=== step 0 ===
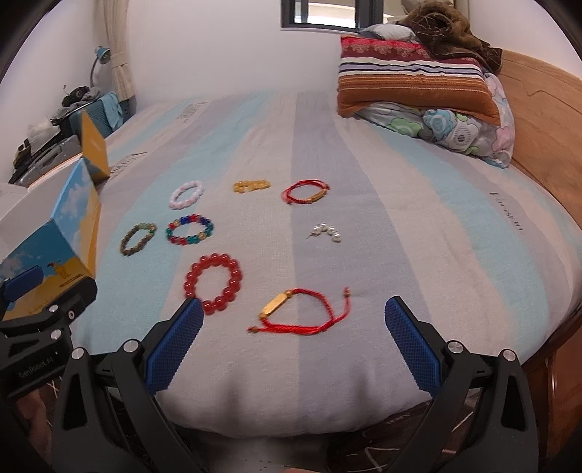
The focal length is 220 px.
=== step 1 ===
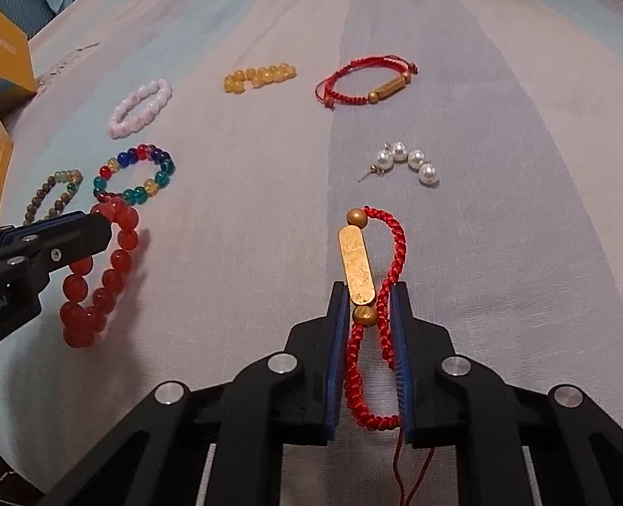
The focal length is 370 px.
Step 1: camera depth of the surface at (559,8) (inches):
13.4
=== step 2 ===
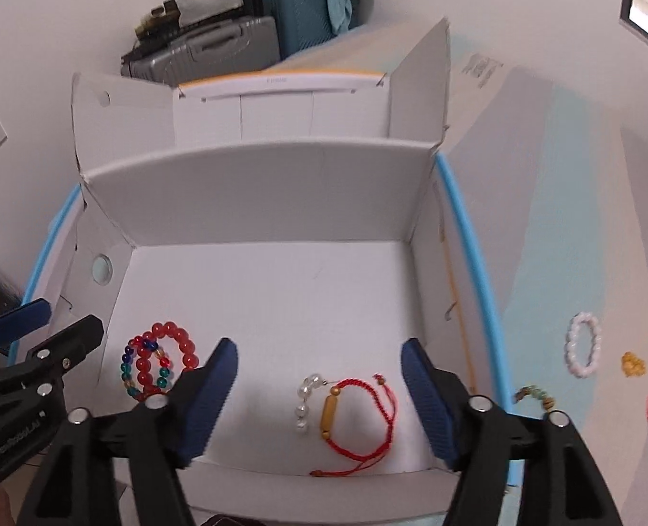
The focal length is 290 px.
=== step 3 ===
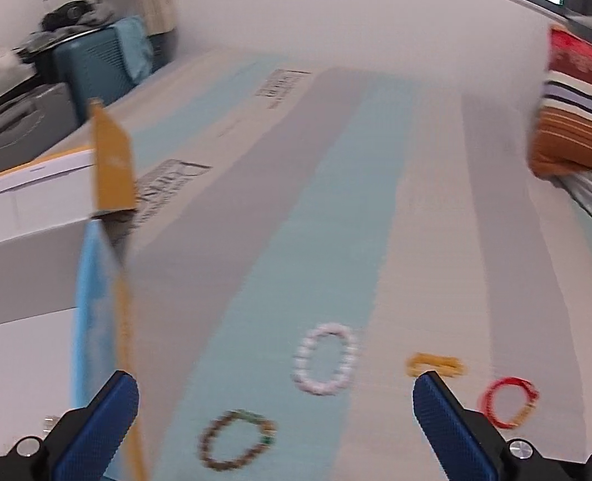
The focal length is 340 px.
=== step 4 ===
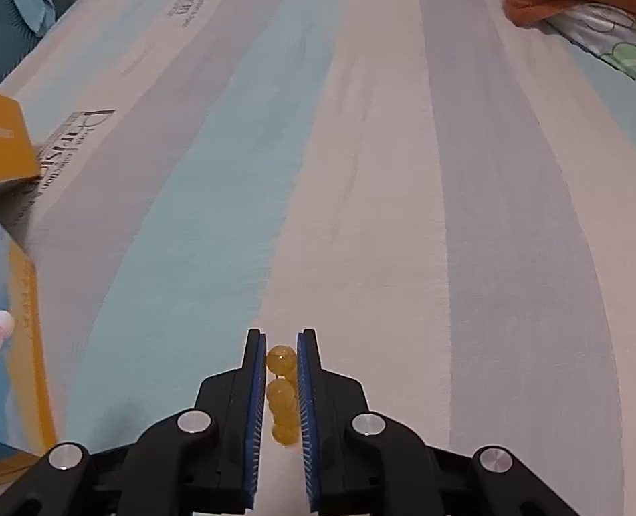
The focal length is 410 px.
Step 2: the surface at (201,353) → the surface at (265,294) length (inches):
3.2
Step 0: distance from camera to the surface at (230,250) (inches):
10.5
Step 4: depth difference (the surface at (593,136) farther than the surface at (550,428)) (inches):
7.4
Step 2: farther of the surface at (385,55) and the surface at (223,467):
surface at (385,55)
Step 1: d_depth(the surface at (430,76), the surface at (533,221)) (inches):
3.3
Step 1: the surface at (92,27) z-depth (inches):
24.0
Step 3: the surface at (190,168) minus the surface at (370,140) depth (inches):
-4.2
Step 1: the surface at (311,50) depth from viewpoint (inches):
11.9
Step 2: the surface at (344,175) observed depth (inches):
8.9
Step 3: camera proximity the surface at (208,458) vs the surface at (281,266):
surface at (208,458)
